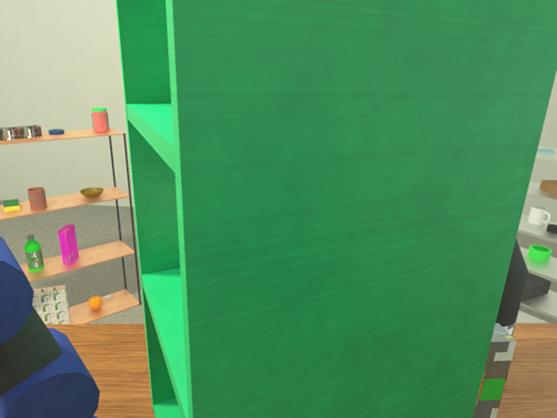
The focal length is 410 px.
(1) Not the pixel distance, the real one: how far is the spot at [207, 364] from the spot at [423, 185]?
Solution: roughly 20.7 centimeters
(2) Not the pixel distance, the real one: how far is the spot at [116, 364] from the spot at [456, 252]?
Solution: roughly 61.2 centimeters
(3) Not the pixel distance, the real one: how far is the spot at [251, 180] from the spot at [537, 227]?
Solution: roughly 217.5 centimeters
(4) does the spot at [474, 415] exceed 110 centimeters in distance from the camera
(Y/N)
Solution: N
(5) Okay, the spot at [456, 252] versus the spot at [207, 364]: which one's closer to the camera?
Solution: the spot at [207, 364]
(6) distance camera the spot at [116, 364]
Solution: roughly 71.6 centimeters
